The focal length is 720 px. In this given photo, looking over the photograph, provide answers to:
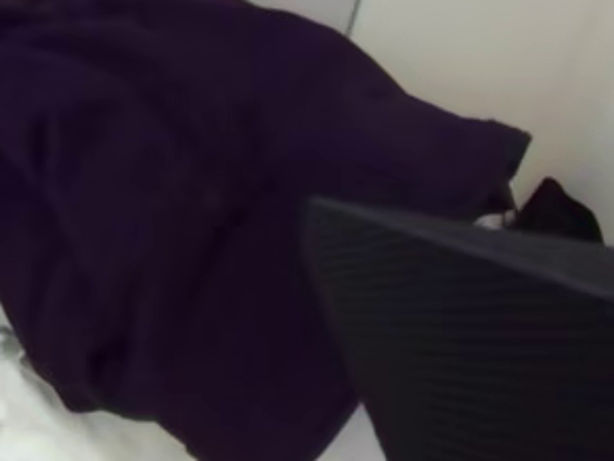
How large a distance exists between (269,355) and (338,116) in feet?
0.338

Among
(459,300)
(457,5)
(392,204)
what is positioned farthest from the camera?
(457,5)

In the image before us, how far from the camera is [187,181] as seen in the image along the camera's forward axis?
25.4 cm

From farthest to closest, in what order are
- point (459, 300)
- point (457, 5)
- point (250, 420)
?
point (457, 5)
point (250, 420)
point (459, 300)

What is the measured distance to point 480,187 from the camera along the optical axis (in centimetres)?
26.5

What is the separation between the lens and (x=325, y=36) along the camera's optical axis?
32.0 cm

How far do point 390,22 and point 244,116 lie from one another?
614mm

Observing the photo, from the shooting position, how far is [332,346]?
9.55 inches

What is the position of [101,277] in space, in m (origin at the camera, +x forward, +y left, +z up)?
(0.239, 0.068, -0.017)

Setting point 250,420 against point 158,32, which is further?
point 158,32

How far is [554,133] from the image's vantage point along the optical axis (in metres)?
1.508

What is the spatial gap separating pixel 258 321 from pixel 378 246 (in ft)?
0.517

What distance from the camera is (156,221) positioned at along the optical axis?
0.243m

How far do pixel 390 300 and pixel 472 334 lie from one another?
1.7 centimetres

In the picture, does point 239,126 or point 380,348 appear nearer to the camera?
point 380,348

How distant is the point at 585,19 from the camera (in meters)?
1.220

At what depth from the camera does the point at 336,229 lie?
10.3 centimetres

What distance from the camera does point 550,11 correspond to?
110.0cm

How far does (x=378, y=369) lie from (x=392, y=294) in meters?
0.012

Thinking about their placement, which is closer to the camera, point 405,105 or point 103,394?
point 103,394

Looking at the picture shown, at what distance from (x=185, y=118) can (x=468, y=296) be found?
206 millimetres

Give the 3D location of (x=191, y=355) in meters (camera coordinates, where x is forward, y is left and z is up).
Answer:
(0.237, 0.036, -0.042)

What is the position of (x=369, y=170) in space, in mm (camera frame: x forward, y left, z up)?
(270, -24, 21)
